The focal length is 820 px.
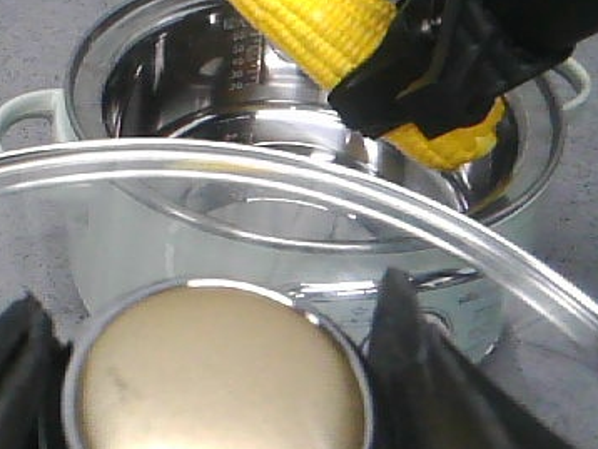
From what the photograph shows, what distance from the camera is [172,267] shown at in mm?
303

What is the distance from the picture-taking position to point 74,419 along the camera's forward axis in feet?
0.311

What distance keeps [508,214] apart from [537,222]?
20.2 centimetres

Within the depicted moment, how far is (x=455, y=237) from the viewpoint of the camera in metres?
0.215

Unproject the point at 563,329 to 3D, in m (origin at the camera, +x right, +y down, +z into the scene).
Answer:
(0.061, 0.024, 0.197)

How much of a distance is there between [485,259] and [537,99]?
0.716ft

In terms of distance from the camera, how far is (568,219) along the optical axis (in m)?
0.545

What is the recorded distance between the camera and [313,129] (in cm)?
50.9

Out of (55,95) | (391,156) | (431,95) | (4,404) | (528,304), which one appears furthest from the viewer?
(391,156)

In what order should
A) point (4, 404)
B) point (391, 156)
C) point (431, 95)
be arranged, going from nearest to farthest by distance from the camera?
1. point (4, 404)
2. point (431, 95)
3. point (391, 156)

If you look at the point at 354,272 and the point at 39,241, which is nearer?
the point at 354,272

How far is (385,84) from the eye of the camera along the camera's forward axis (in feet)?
1.111

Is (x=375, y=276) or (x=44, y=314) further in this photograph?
(x=375, y=276)

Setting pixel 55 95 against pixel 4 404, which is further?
pixel 55 95

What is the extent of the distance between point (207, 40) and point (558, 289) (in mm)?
320

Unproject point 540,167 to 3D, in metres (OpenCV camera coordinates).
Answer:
(0.102, -0.025, 0.359)

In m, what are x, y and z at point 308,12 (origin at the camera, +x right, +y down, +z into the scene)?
(0.004, -0.094, 0.359)

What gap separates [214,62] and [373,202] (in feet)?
0.943

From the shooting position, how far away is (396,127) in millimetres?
362

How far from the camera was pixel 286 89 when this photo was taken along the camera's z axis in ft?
1.682

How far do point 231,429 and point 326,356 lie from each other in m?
0.016

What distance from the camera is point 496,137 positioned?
1.344 ft

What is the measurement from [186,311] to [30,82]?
1.776 ft
